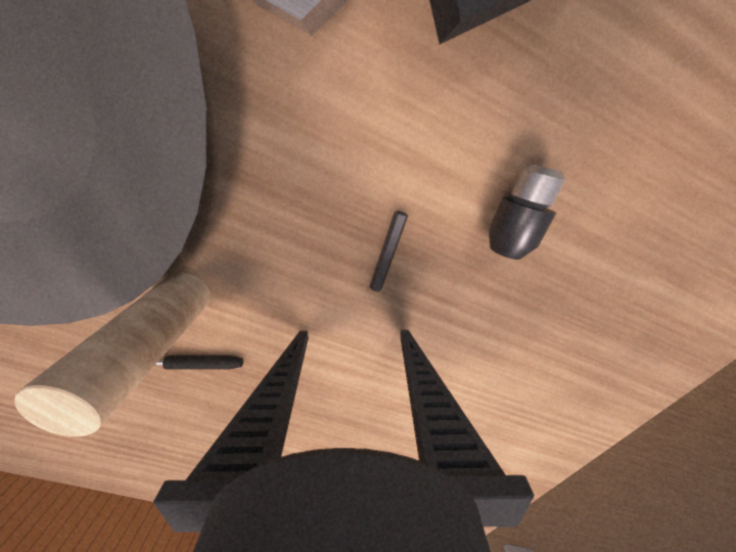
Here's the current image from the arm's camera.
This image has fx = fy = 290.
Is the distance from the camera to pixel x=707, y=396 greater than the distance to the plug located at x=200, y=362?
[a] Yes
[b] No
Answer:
[a] Yes
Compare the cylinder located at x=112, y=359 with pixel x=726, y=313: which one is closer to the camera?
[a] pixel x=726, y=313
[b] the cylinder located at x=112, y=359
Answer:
[b] the cylinder located at x=112, y=359
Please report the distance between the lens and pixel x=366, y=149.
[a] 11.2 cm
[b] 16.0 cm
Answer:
[a] 11.2 cm
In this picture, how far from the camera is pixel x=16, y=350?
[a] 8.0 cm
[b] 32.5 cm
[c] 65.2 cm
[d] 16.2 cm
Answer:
[d] 16.2 cm
